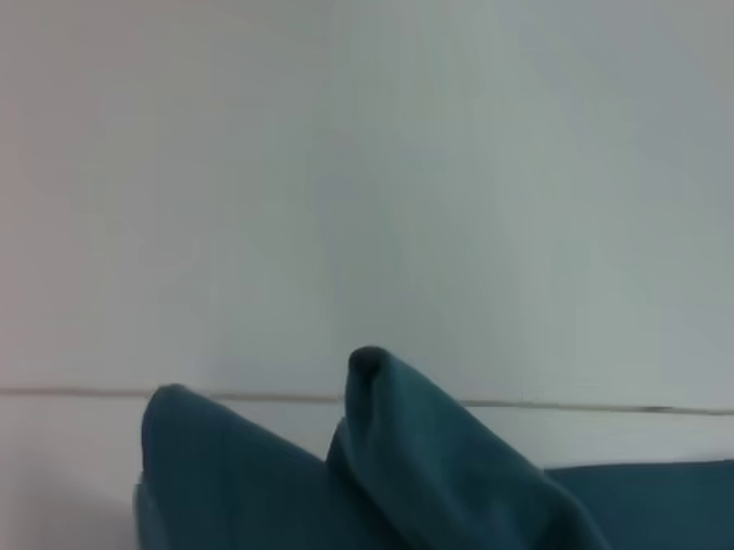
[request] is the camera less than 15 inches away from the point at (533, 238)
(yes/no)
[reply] no
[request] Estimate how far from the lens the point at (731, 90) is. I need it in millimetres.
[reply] Roughly 740 millimetres.
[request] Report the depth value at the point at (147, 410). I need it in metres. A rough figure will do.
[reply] Estimated at 0.37 metres.
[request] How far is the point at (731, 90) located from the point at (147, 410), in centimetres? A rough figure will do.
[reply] Estimated: 55 centimetres.
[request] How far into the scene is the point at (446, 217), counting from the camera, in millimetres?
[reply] Its depth is about 518 millimetres.
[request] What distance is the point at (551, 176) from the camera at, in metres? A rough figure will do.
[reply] Roughly 0.58 metres from the viewpoint.
